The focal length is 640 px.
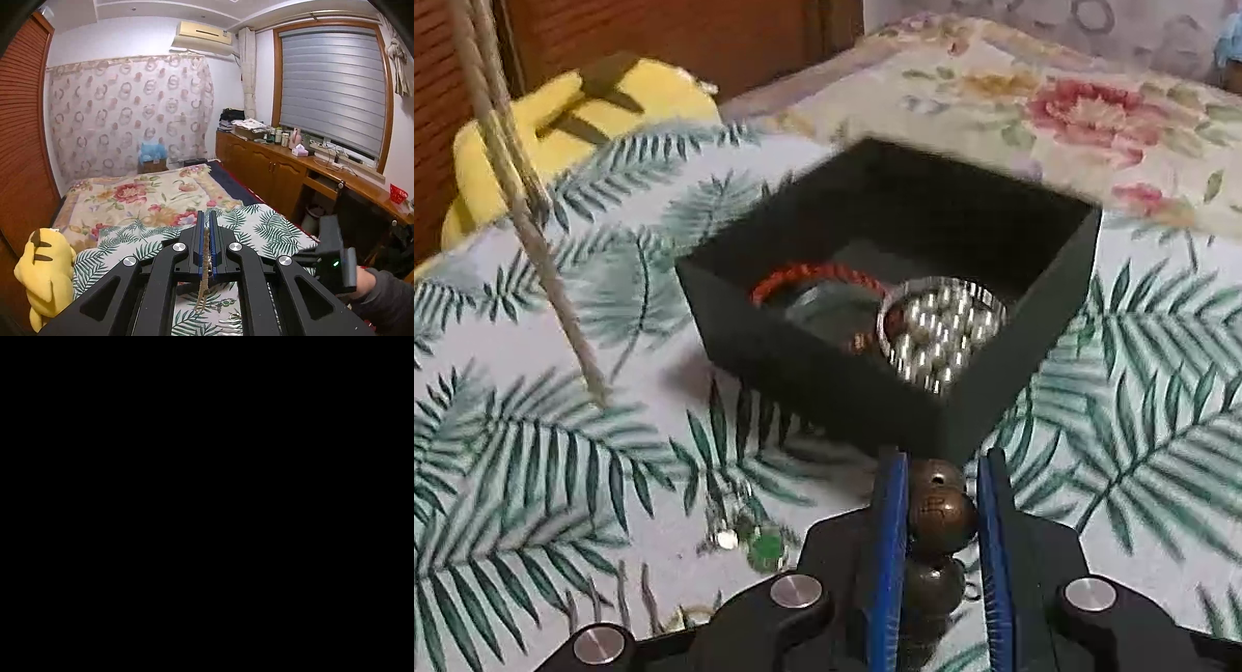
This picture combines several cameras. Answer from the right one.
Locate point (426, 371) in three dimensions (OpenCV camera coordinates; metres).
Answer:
(-0.233, 0.022, 0.314)

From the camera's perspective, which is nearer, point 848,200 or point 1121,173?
point 848,200

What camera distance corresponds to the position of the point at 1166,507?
20.1 cm

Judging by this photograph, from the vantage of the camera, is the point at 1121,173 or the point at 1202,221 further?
the point at 1121,173

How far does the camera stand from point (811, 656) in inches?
2.92

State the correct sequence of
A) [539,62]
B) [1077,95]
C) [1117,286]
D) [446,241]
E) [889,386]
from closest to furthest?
[889,386] → [1117,286] → [446,241] → [539,62] → [1077,95]

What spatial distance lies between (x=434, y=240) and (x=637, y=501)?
84.7cm

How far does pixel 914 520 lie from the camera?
114 millimetres

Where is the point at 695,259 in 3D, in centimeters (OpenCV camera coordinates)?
(-5.5, -3.1, 25.7)

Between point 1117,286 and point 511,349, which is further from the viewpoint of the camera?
point 511,349

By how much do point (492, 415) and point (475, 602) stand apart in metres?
0.101

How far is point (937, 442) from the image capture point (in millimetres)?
200

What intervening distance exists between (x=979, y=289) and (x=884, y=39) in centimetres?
123.1

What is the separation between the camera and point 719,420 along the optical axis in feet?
0.866

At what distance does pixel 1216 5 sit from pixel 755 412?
6.572 ft

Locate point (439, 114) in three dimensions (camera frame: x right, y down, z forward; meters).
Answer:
(-0.596, -0.313, 0.788)

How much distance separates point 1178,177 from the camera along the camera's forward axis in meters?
0.873

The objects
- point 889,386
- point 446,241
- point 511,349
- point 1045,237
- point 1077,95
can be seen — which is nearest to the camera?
point 889,386

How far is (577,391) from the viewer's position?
0.945 feet

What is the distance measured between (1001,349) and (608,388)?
180 millimetres

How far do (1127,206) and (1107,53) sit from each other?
1351 mm

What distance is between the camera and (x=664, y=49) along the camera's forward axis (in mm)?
1049

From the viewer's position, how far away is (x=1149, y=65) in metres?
1.749
